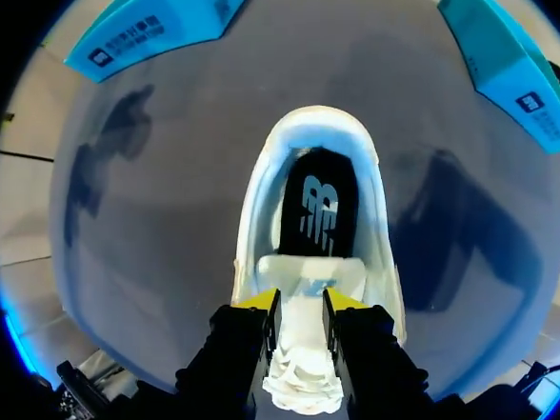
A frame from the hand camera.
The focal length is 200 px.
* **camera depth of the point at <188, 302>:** 210 millimeters
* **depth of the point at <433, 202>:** 175 millimeters
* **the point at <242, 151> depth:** 201 millimeters
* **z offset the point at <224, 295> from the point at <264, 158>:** 99 millimeters
